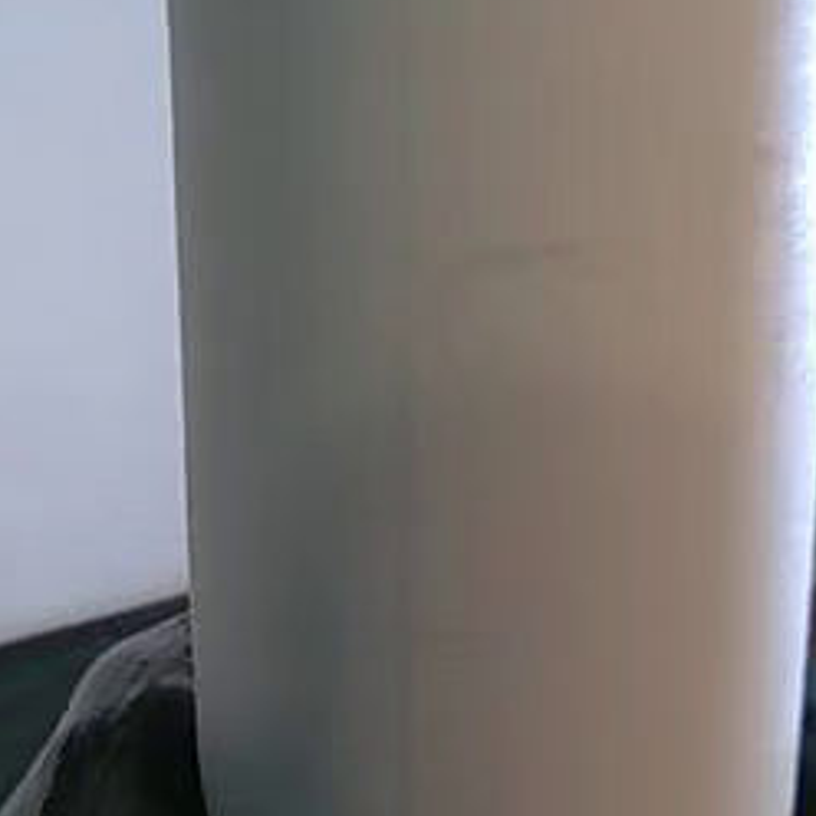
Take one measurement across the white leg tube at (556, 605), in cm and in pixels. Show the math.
Actual size: about 3.0 cm
Edges: (195, 605), (804, 605)
Apparent size = 804 - 195 = 609 px
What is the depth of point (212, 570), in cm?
6.8
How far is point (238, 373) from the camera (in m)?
0.064
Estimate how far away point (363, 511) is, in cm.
6.1
